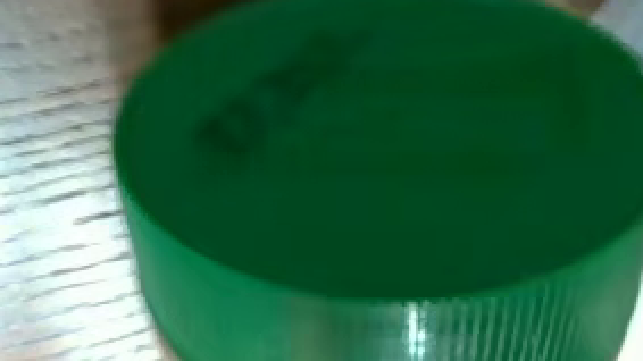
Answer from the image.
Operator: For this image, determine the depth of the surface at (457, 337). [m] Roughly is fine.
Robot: 0.07 metres.
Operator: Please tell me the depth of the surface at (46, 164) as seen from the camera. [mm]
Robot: 117 millimetres.
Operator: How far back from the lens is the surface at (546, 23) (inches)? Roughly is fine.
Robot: 4 inches.
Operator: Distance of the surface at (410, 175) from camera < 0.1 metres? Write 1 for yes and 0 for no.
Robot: 1
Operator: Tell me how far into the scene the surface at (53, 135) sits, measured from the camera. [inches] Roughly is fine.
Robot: 5 inches.
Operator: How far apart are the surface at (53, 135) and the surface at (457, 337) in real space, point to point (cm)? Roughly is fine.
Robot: 8 centimetres.
